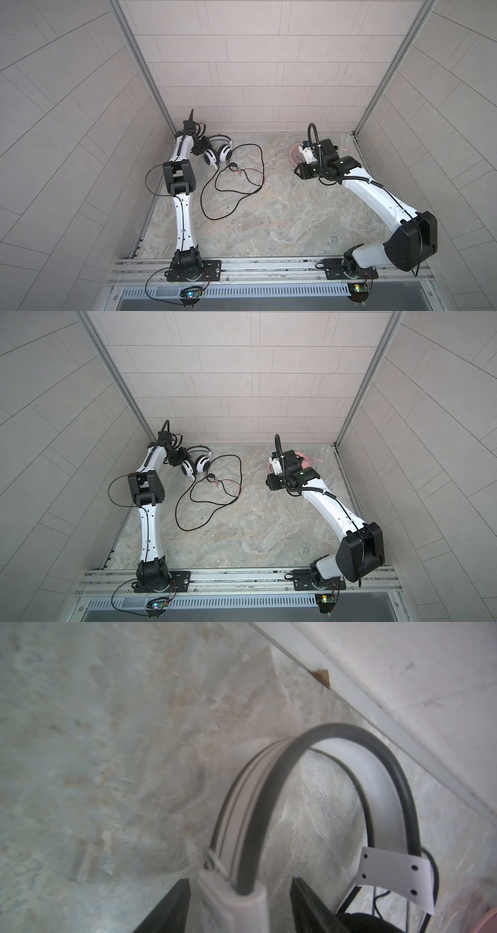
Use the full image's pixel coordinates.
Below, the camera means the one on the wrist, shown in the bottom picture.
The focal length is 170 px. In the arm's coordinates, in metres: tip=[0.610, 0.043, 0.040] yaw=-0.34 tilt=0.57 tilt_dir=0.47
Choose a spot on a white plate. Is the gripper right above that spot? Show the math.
White plate: pixel (395, 874)
Where the gripper would land: (223, 866)
Offset right in the picture ≈ 0.103 m
Offset up in the picture ≈ -0.005 m
Picture right, in the arm's axes = (cos(yaw), sin(yaw)) = (cos(-0.34), sin(-0.34)) = (0.943, -0.333)
Picture up, in the arm's axes = (-sin(yaw), cos(yaw)) = (0.333, 0.943)
Move = offset right × picture right + offset up × picture up = 0.103 × (0.943, -0.333) + (-0.005) × (0.333, 0.943) = (0.095, -0.039) m
Goal = tip + move = (0.610, 0.043) + (0.095, -0.039) = (0.705, 0.004) m
Distance to move = √(0.095² + (-0.039)²) = 0.103 m
Lined up (within 0.02 m)? 0.103 ≥ 0.02, so no
